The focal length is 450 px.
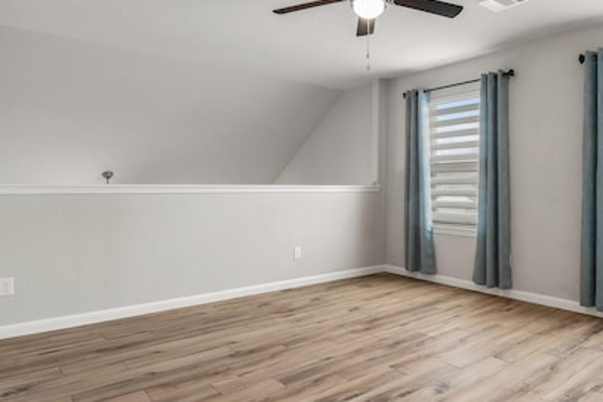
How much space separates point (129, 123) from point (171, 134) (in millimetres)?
528

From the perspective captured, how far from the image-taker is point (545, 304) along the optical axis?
381 centimetres

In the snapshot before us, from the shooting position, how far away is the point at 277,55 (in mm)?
4588

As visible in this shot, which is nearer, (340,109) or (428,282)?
(428,282)

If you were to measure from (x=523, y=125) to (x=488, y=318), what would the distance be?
1.80 m

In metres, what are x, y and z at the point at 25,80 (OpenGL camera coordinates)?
(-2.59, 1.15, -4.60)

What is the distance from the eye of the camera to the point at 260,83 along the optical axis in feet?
18.4

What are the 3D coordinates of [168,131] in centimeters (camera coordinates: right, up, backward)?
(-162, 87, -578)

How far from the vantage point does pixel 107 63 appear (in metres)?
4.66

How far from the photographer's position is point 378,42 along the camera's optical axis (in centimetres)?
404

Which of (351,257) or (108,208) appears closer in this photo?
(108,208)

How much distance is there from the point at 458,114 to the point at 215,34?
254cm

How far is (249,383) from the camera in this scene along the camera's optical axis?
2.50 m

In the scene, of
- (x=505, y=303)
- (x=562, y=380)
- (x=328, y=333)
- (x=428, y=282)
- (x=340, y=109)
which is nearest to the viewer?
(x=562, y=380)

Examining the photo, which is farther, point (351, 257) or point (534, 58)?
point (351, 257)

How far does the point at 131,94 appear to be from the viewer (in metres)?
5.12

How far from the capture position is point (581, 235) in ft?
11.3

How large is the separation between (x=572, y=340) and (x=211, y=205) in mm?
3116

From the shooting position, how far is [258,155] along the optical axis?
22.6 feet

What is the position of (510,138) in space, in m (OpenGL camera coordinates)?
(1.99, 0.59, -4.07)

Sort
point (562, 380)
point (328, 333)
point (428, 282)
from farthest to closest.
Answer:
point (428, 282), point (328, 333), point (562, 380)

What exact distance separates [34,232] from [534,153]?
4072 mm

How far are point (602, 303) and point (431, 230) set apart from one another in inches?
74.1
